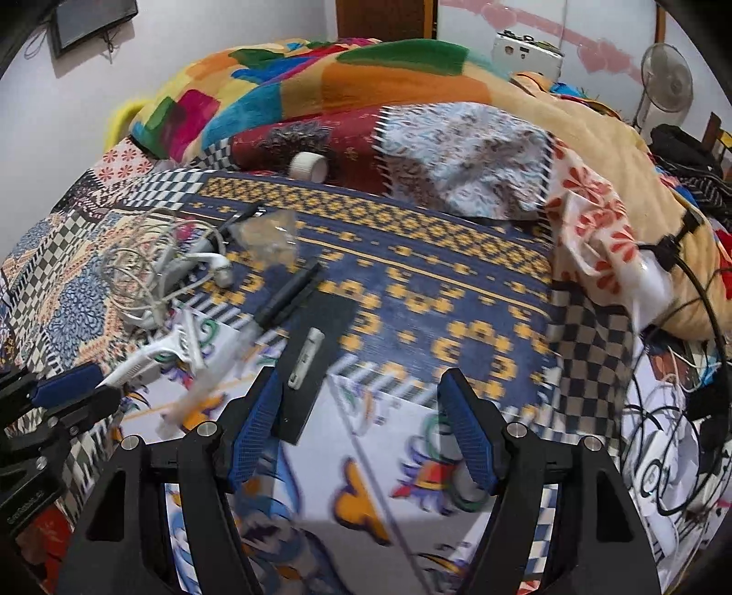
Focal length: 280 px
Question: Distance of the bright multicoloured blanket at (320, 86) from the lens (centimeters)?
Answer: 24.2

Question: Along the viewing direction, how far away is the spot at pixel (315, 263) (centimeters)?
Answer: 15.2

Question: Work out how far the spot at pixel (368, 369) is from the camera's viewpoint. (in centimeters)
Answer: 12.6

